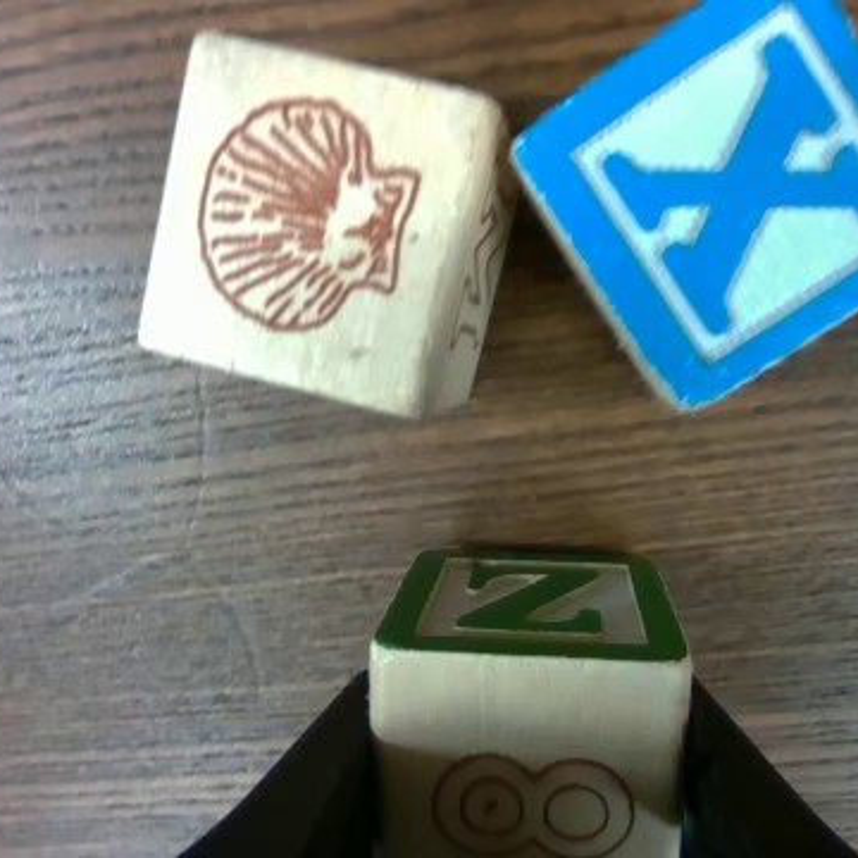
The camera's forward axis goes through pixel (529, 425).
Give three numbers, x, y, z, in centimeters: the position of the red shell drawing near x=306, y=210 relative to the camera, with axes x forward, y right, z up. 7.1, -2.0, 2.0
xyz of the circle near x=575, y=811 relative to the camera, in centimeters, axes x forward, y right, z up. 7.7, 0.5, -3.8
